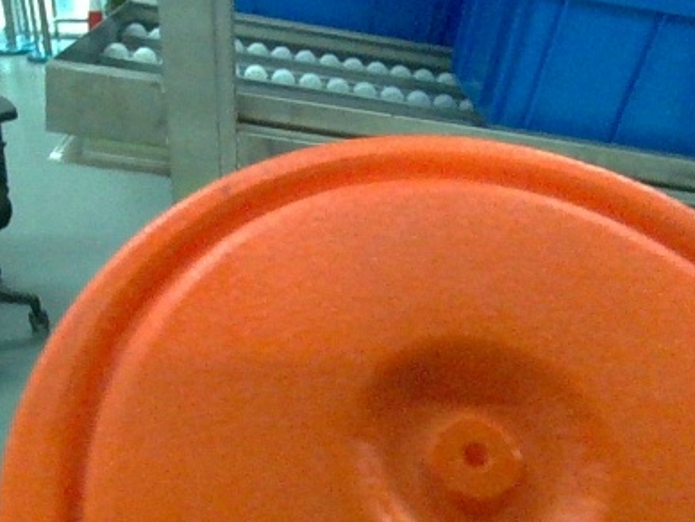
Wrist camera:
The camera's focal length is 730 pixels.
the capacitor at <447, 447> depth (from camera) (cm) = 7
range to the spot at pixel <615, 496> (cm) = 7
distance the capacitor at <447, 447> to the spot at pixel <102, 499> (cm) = 3
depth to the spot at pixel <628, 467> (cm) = 7
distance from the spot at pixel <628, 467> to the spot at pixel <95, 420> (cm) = 5
